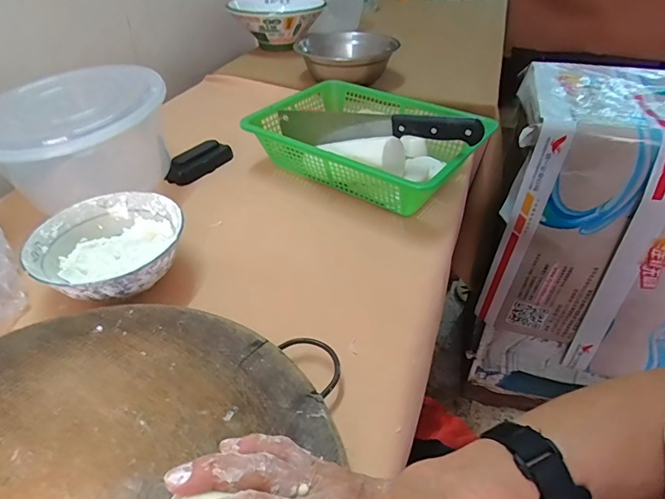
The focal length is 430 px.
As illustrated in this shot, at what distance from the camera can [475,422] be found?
3.560 ft

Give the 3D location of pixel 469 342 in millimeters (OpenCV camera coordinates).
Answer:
(324, 219, 1023)

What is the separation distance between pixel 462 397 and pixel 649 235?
630mm

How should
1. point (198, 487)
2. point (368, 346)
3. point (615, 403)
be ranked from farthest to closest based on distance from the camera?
1. point (368, 346)
2. point (615, 403)
3. point (198, 487)

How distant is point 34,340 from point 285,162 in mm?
386

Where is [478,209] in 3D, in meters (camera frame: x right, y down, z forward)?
(0.286, -0.079, 0.846)

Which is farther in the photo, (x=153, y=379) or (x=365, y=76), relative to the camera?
(x=365, y=76)

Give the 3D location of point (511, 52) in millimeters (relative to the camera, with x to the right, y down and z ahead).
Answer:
(1040, -1148, 2523)

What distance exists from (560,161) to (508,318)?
36.7 centimetres

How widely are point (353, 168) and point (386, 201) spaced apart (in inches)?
2.53

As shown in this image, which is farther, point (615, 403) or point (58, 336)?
point (58, 336)

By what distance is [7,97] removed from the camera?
0.516 m

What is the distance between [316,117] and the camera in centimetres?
60.7

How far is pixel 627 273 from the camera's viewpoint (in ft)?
2.517

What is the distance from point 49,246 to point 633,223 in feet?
2.700

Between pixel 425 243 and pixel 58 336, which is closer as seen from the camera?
pixel 58 336

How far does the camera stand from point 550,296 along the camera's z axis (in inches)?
33.13

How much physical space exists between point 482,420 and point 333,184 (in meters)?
0.806

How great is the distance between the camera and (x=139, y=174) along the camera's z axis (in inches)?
22.76

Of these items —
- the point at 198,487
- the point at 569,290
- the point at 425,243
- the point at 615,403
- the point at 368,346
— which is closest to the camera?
the point at 198,487

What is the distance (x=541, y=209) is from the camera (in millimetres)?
737

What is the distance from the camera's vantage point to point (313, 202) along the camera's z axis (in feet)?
1.925

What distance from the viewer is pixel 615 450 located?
260 millimetres
